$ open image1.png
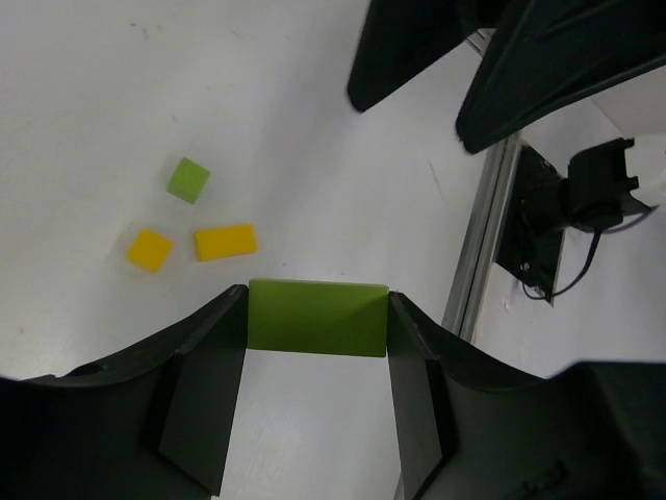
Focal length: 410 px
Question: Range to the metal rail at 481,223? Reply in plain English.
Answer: Depth: 20.5 inches.

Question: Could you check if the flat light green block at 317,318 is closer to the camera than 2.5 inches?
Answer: No.

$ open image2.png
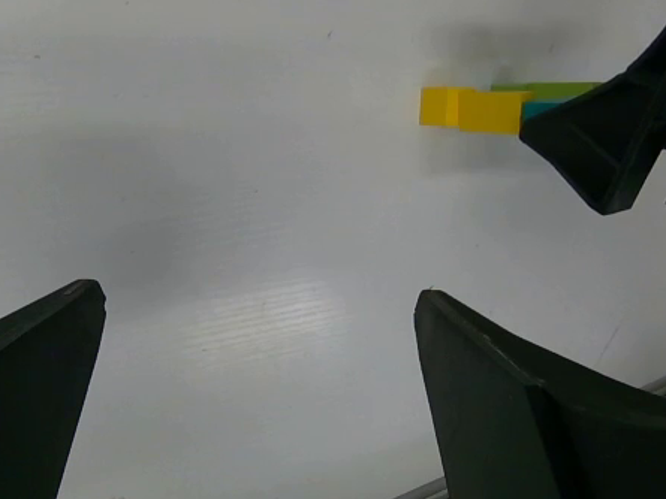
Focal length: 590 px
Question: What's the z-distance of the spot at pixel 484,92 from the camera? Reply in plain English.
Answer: Roughly 14.6 inches.

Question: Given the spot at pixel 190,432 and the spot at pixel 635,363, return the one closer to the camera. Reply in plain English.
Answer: It looks like the spot at pixel 190,432 is nearer.

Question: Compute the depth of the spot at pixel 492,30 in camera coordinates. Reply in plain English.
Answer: Maybe 16.7 inches.

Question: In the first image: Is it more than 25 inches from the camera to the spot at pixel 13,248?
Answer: No.

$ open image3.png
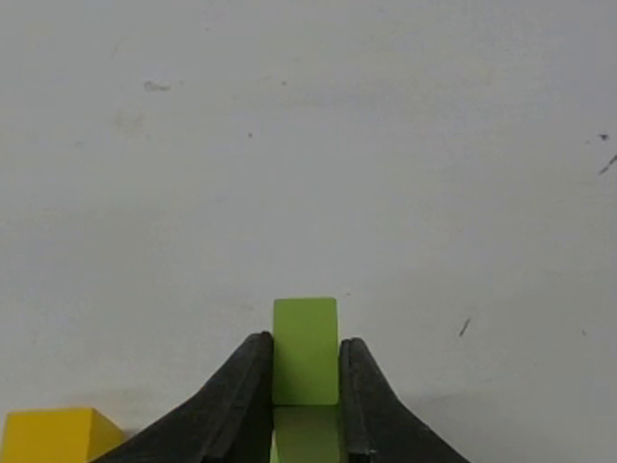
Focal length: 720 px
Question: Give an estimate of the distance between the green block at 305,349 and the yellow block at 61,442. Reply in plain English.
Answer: Looks like 3.5 inches.

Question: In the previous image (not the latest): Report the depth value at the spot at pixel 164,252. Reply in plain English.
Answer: 12.6 inches or so.

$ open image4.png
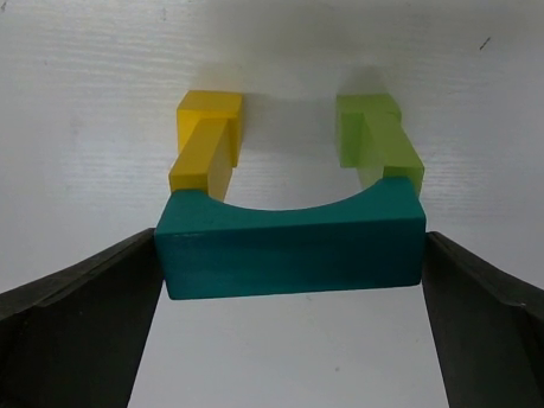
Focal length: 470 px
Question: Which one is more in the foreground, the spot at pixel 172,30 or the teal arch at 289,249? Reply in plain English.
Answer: Should be the teal arch at 289,249.

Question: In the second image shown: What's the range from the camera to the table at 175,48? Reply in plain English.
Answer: Its depth is about 11.8 inches.

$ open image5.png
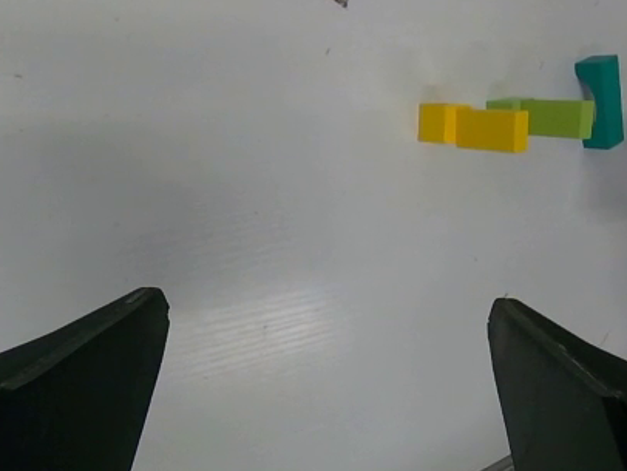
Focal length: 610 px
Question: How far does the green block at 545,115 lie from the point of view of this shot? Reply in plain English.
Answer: The camera is 16.2 inches from the green block at 545,115.

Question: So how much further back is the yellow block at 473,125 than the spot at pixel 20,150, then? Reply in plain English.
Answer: Approximately 4.0 inches.

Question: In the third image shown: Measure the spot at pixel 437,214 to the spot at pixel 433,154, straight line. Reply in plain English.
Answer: The distance is about 1.0 inches.

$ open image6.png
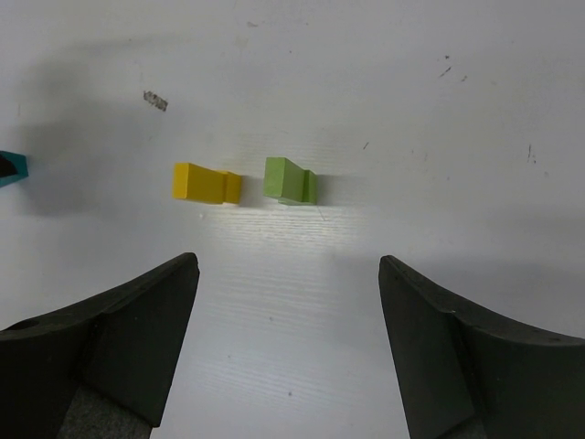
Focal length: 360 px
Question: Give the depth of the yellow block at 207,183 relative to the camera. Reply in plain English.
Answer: 10.4 inches or so.

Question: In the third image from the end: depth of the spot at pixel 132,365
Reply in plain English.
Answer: Estimated at 5.1 inches.

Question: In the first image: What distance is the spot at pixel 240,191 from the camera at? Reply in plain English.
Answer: Close to 14.7 inches.

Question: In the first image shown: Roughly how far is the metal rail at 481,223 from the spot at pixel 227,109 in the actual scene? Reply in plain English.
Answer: That's roughly 13.2 inches.

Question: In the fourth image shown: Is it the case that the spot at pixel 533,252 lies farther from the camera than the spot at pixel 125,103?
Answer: Yes.

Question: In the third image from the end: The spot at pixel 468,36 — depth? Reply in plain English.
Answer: About 7.5 inches.

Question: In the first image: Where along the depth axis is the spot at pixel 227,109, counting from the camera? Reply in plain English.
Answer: Roughly 15.1 inches from the viewpoint.

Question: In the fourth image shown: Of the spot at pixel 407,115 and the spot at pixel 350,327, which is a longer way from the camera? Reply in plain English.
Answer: The spot at pixel 350,327 sits farther back.

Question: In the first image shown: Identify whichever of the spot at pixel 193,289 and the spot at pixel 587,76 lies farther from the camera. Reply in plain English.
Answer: My answer is the spot at pixel 193,289.

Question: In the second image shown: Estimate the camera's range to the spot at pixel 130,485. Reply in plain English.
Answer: Roughly 13.4 inches from the viewpoint.

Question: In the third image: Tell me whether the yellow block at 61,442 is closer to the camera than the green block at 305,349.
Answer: No.

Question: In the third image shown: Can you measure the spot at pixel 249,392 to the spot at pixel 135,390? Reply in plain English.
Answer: roughly 4.8 inches

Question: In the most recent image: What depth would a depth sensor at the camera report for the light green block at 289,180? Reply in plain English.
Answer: The depth is 9.3 inches.

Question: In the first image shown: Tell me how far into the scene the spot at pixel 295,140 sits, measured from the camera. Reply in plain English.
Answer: 16.2 inches or so.

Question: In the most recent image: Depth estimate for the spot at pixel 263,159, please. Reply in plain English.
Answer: The spot at pixel 263,159 sits about 12.1 inches away.

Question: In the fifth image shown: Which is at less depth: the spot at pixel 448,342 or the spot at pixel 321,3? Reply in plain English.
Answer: The spot at pixel 321,3, I think.

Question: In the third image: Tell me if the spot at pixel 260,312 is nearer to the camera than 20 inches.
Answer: Yes.

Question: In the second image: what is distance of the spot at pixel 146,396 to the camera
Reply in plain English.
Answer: Approximately 13.2 inches.

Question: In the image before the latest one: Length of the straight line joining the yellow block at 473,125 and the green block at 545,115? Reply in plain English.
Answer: I'd say 2.6 inches.

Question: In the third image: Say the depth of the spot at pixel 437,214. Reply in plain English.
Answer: 9.5 inches.

